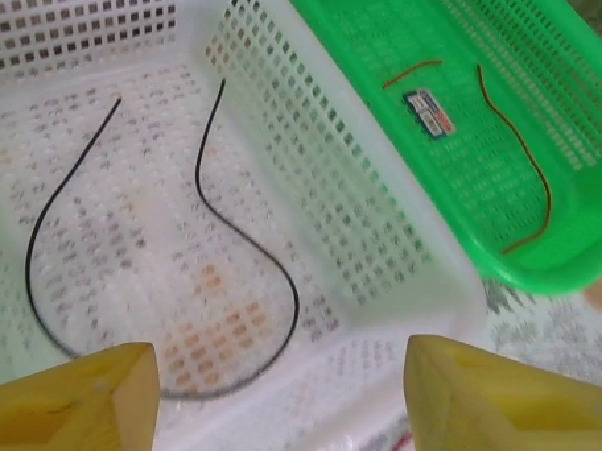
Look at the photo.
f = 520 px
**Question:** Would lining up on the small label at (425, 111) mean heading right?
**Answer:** yes

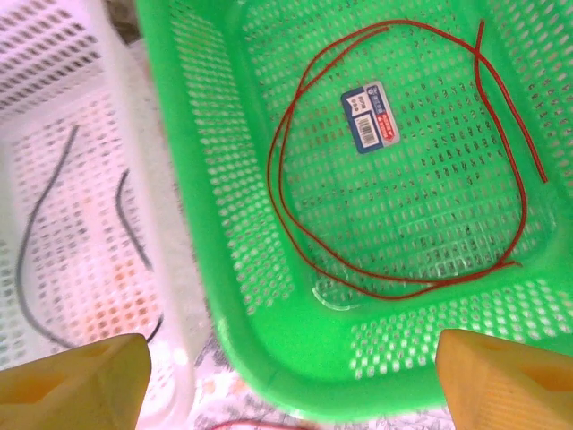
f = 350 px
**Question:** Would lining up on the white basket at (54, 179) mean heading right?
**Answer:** no

